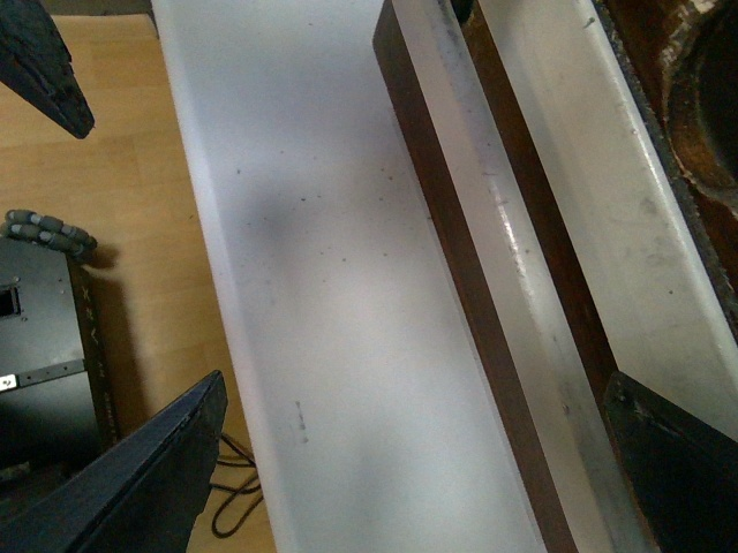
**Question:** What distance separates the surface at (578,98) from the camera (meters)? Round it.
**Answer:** Roughly 0.11 meters.

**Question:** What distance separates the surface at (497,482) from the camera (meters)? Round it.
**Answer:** Roughly 0.25 meters.

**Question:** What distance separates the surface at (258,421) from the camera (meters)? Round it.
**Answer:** Roughly 0.23 meters.

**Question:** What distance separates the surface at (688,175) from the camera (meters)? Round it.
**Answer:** Roughly 0.11 meters.

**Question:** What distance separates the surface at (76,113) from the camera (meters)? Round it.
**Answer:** Roughly 0.13 meters.

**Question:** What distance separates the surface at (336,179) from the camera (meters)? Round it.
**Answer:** Roughly 0.27 meters.

